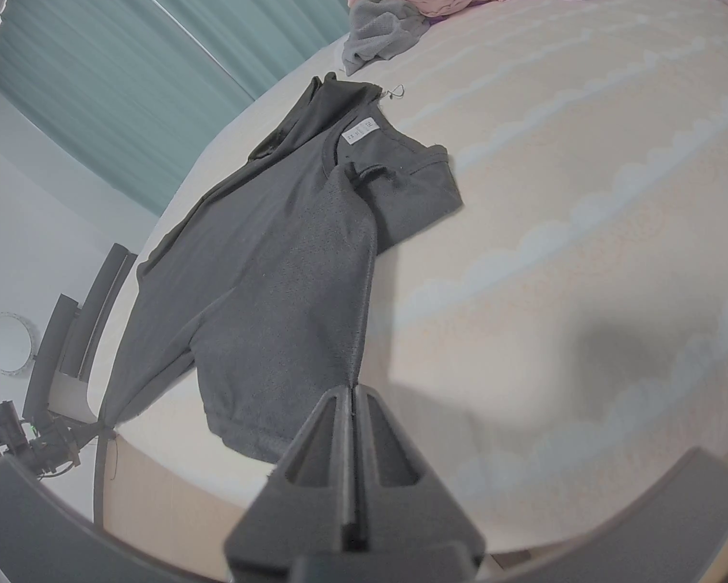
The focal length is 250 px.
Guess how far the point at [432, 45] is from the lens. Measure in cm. 23.5 cm.
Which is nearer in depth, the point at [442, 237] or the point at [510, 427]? The point at [510, 427].
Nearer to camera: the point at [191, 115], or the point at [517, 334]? The point at [517, 334].
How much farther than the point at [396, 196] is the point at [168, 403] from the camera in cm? 5.1 cm.
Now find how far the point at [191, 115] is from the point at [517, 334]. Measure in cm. 209.0 cm.
